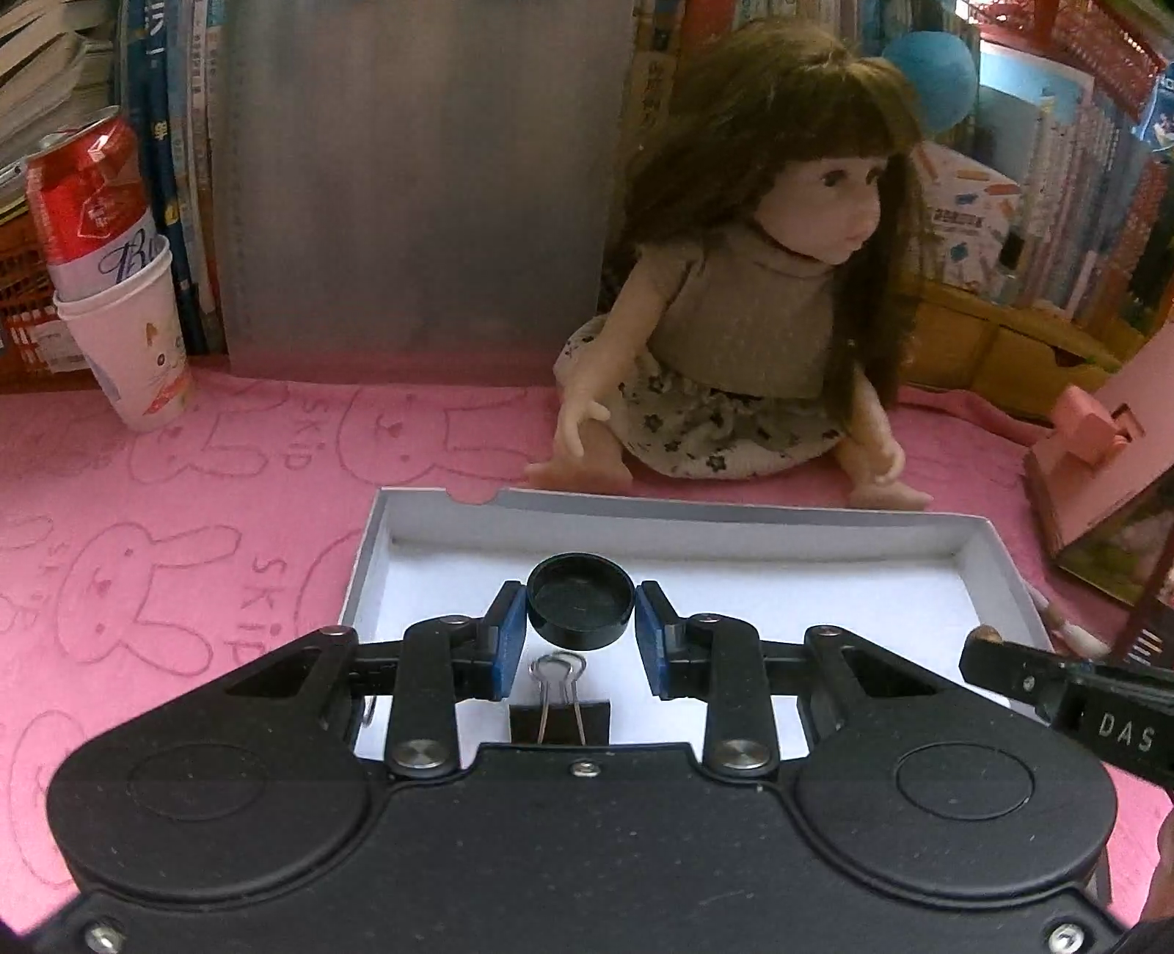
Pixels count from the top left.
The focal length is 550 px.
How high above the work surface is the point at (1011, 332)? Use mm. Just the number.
75
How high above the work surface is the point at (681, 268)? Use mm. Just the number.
93
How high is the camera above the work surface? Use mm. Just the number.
191
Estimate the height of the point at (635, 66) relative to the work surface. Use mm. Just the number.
181
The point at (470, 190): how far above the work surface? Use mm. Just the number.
102
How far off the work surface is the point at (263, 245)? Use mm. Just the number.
76
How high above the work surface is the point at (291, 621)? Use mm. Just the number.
0
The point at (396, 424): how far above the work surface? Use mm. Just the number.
0
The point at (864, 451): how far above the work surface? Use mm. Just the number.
38
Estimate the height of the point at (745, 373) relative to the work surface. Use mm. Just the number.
48
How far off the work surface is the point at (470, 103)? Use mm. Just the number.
151
